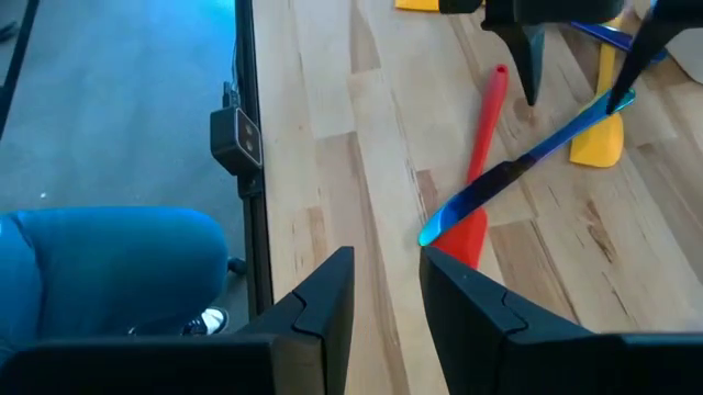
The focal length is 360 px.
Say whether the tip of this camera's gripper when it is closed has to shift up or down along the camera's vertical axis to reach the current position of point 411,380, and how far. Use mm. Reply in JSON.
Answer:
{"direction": "down", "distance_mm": 112}

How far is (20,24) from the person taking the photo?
197.0 centimetres

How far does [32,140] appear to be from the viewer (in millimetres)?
1601

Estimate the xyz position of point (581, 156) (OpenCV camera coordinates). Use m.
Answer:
(0.187, -0.035, 0.297)

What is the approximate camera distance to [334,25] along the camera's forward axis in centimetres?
40.6

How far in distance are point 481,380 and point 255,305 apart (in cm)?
25.6

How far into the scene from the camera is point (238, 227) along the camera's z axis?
1251 mm

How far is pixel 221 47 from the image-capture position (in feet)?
5.33

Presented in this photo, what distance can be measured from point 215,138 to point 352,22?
21.3 cm

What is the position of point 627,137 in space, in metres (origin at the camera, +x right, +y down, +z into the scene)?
(0.229, -0.051, 0.301)

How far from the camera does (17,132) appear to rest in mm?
1642

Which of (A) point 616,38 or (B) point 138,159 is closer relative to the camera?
(A) point 616,38

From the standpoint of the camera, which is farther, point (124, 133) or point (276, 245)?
point (124, 133)

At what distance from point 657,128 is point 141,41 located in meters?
2.09

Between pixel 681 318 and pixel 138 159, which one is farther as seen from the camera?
pixel 138 159

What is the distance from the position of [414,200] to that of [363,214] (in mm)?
46

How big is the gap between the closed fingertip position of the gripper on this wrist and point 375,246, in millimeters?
189

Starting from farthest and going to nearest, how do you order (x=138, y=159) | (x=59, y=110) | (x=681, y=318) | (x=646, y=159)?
(x=59, y=110) → (x=138, y=159) → (x=646, y=159) → (x=681, y=318)

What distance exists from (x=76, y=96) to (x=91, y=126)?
0.797ft

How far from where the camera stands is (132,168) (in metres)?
1.44

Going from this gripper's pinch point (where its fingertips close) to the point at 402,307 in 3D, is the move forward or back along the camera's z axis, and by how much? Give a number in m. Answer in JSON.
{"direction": "forward", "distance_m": 0.166}

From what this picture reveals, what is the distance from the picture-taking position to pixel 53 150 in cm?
155.5

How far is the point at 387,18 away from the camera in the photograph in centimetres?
39.7

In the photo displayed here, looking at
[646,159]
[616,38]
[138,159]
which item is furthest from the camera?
[138,159]

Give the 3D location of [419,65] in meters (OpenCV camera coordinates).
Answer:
(0.062, -0.136, 0.365)

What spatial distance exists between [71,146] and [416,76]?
1.77m

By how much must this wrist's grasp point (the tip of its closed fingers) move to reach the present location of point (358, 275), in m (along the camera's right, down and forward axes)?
(-0.010, 0.045, 0.181)
